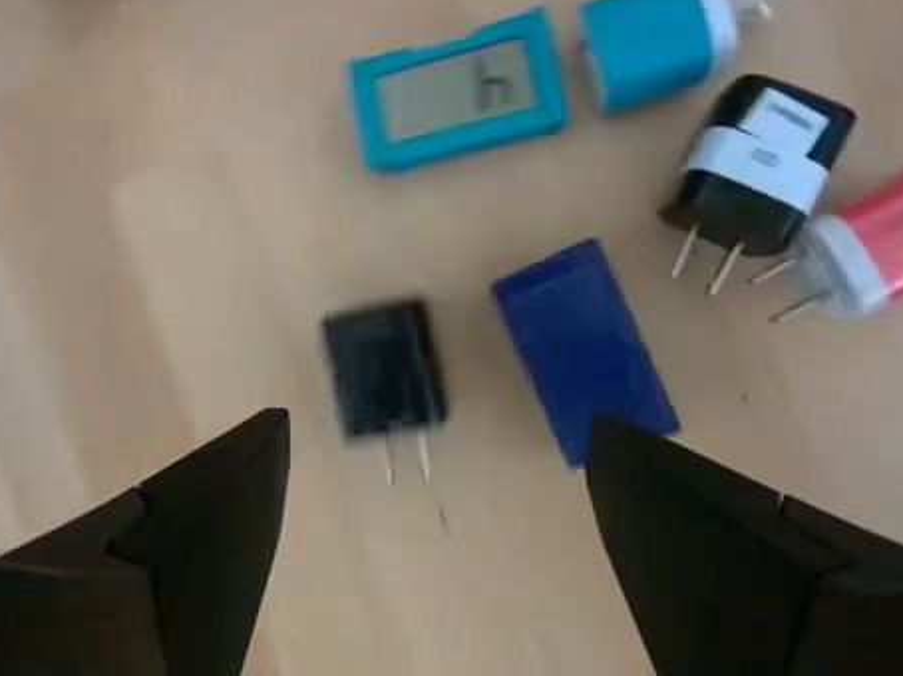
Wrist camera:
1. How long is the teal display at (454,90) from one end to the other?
6.3 centimetres
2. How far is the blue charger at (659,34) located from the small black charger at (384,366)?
11.7 centimetres
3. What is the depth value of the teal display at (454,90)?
19.8 centimetres
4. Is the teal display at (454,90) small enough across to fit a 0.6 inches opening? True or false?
False
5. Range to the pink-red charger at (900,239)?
16.4 centimetres
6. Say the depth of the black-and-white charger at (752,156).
16.4 centimetres
